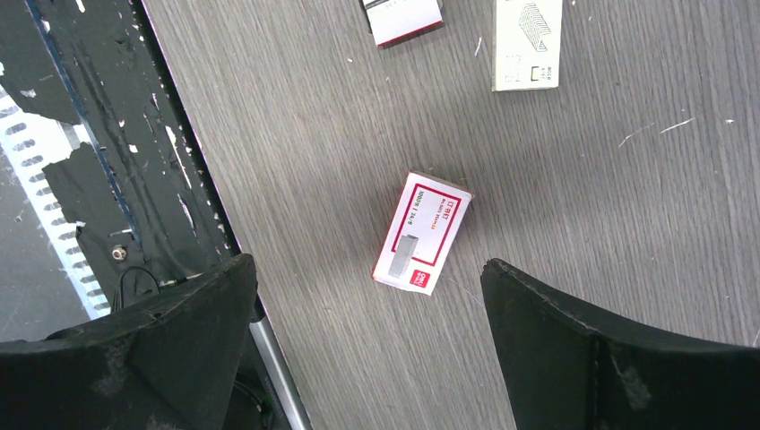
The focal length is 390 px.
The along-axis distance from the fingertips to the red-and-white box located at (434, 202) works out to six centimetres.
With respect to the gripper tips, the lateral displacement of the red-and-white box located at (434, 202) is four centimetres to the right.
